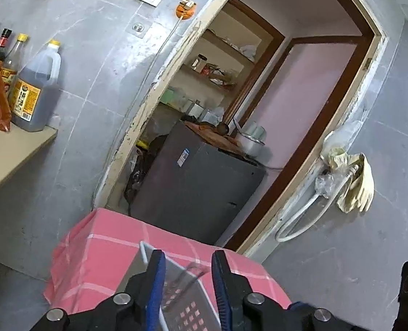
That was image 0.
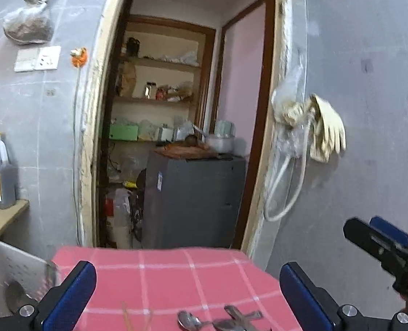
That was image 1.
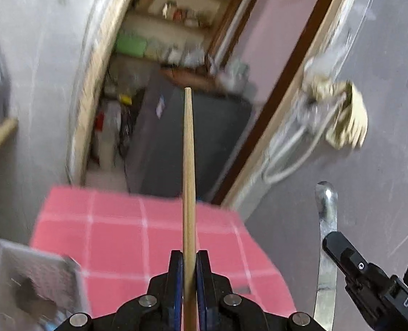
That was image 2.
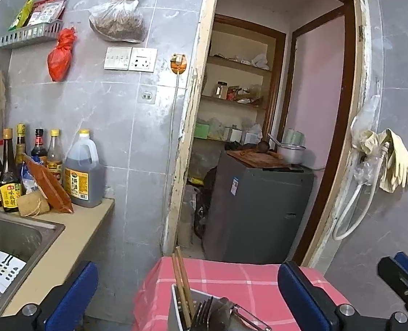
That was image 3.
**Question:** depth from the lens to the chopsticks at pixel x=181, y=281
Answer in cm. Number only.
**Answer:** 23

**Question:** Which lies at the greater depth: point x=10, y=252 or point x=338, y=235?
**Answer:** point x=338, y=235

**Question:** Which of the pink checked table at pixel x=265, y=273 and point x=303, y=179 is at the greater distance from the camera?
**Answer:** point x=303, y=179

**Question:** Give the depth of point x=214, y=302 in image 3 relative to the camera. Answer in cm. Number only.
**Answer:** 23

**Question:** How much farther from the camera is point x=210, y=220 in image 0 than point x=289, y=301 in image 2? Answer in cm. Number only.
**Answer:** 97

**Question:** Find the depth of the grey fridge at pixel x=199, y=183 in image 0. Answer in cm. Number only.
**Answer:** 121

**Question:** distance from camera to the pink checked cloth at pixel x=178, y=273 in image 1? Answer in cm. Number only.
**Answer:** 39

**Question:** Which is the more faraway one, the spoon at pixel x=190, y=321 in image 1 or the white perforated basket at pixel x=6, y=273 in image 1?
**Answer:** spoon

